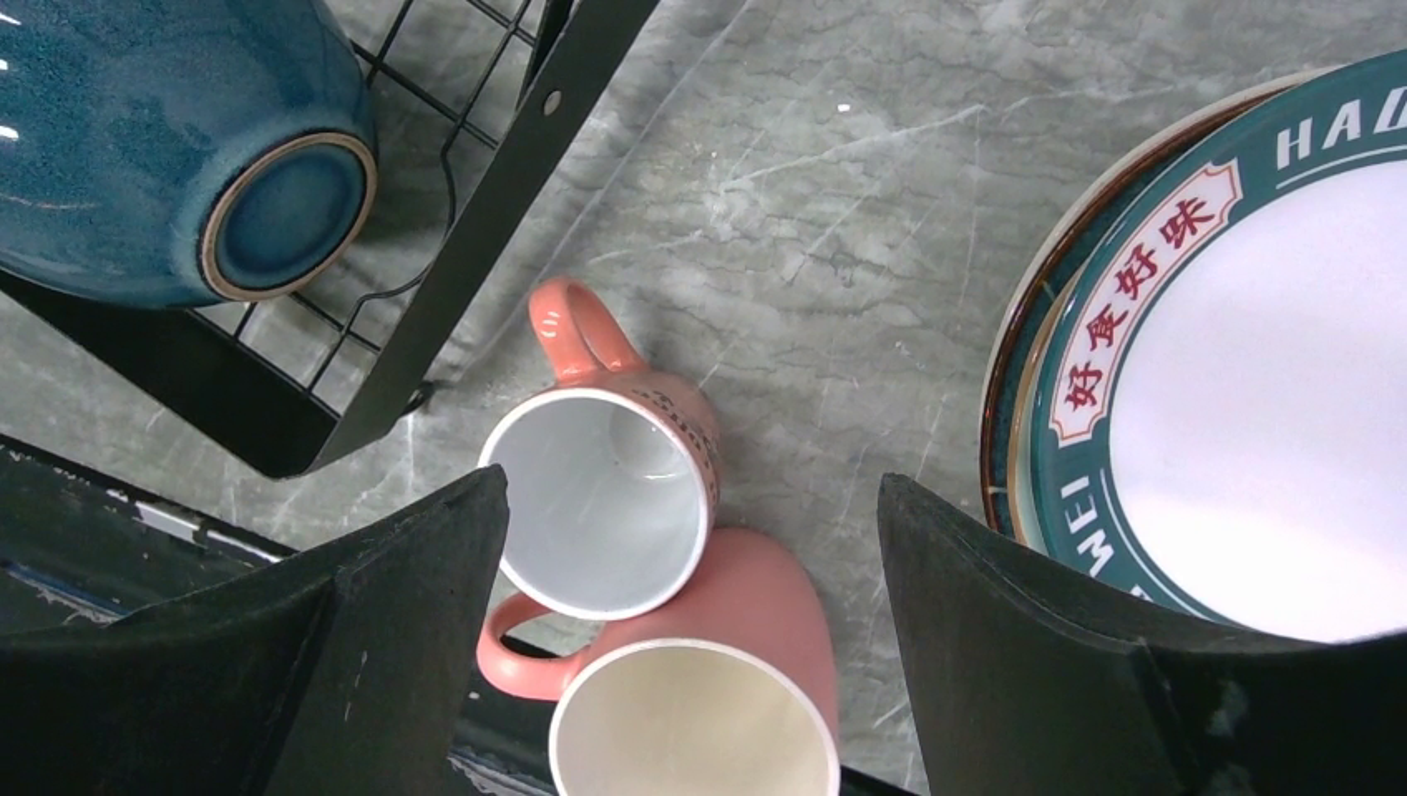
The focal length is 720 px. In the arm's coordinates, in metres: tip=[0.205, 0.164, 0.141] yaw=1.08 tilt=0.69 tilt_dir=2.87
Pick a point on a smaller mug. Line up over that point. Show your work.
Smaller mug: pixel (603, 446)
Where the gripper would land: (763, 374)
Offset right in the picture ≈ -0.062 m
Offset up in the picture ≈ -0.030 m
Picture right, in the arm's axes = (cos(yaw), sin(yaw)) = (cos(1.08), sin(1.08)) = (0.471, 0.882)
Picture up, in the arm's axes = (-sin(yaw), cos(yaw)) = (-0.882, 0.471)
Move = offset right × picture right + offset up × picture up = -0.062 × (0.471, 0.882) + (-0.030) × (-0.882, 0.471) = (-0.003, -0.069) m
Target = tip + move = (0.205, 0.164) + (-0.003, -0.069) = (0.202, 0.095) m
Distance to move = √((-0.003)² + (-0.069)²) = 0.069 m
Lined up already (within 0.02 m)? 0.069 ≥ 0.02, so no
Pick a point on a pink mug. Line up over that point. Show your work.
Pink mug: pixel (696, 712)
Where the gripper would land: (763, 374)
Offset right in the picture ≈ -0.009 m
Offset up in the picture ≈ -0.089 m
Picture right, in the arm's axes = (cos(yaw), sin(yaw)) = (cos(1.08), sin(1.08)) = (0.471, 0.882)
Picture up, in the arm's axes = (-sin(yaw), cos(yaw)) = (-0.882, 0.471)
Move = offset right × picture right + offset up × picture up = -0.009 × (0.471, 0.882) + (-0.089) × (-0.882, 0.471) = (0.074, -0.050) m
Target = tip + move = (0.205, 0.164) + (0.074, -0.050) = (0.279, 0.114) m
Distance to move = √(0.074² + (-0.050)²) = 0.089 m
Lined up already (within 0.02 m)? 0.089 ≥ 0.02, so no
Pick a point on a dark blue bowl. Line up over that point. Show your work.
Dark blue bowl: pixel (188, 136)
Where the gripper would land: (763, 374)
Offset right in the picture ≈ -0.130 m
Offset up in the picture ≈ 0.075 m
Picture right, in the arm's axes = (cos(yaw), sin(yaw)) = (cos(1.08), sin(1.08)) = (0.471, 0.882)
Picture up, in the arm's axes = (-sin(yaw), cos(yaw)) = (-0.882, 0.471)
Move = offset right × picture right + offset up × picture up = -0.130 × (0.471, 0.882) + 0.075 × (-0.882, 0.471) = (-0.127, -0.079) m
Target = tip + move = (0.205, 0.164) + (-0.127, -0.079) = (0.078, 0.085) m
Distance to move = √((-0.127)² + (-0.079)²) = 0.150 m
Lined up already (within 0.02 m)? 0.150 ≥ 0.02, so no
